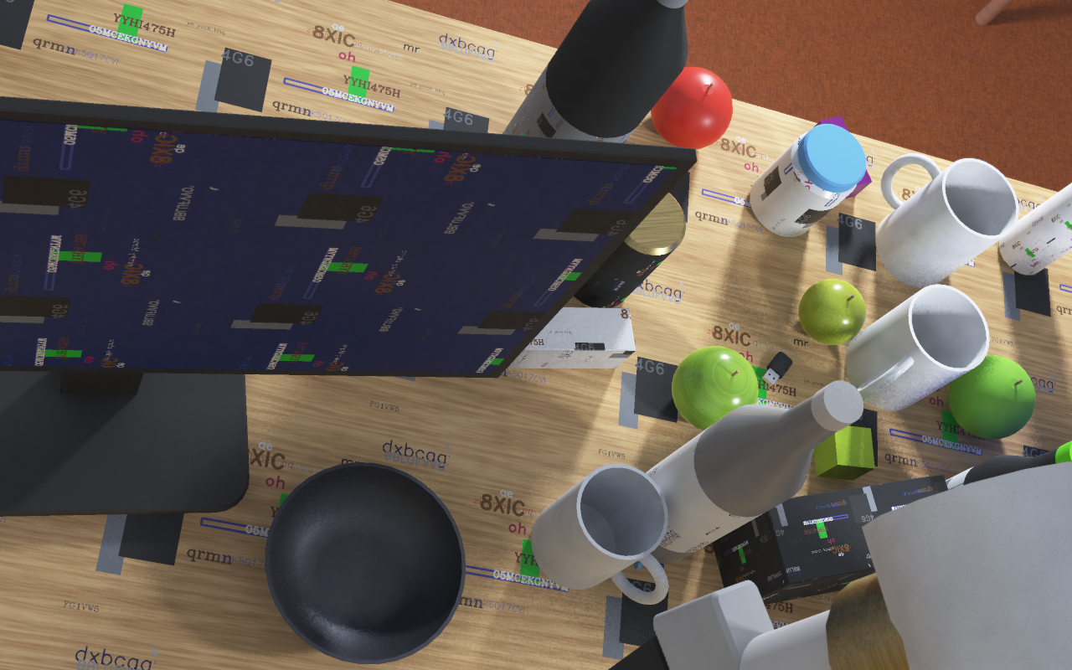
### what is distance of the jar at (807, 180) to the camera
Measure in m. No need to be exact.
1.3 metres.

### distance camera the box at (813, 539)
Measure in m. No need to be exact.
I'd estimate 1.2 metres.

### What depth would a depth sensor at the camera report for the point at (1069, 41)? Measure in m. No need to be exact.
3.0 metres, roughly.

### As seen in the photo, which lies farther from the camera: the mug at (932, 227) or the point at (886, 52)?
The point at (886, 52) sits farther back.

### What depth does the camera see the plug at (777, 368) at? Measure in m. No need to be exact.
Its depth is about 1.3 metres.

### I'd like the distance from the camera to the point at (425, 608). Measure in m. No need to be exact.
Its depth is about 1.1 metres.

